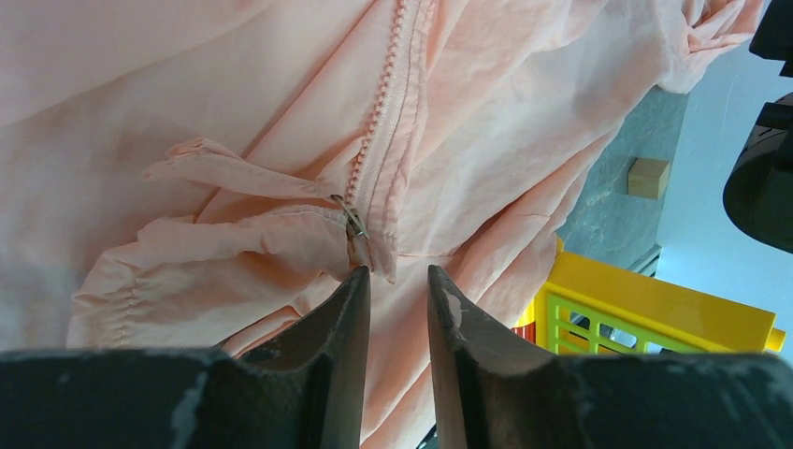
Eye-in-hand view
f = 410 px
With respect to the gripper tips, the lateral displacement of the fabric at column 433, row 109 is 15 millimetres right.
